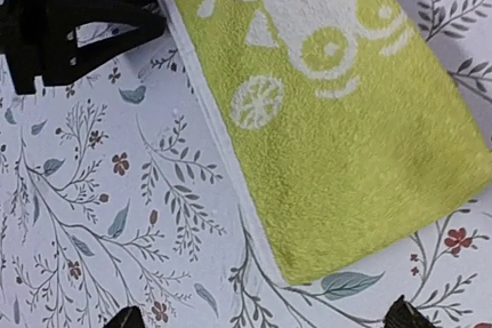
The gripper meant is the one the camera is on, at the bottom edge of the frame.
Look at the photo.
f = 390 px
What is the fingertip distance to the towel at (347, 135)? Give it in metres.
0.112 m
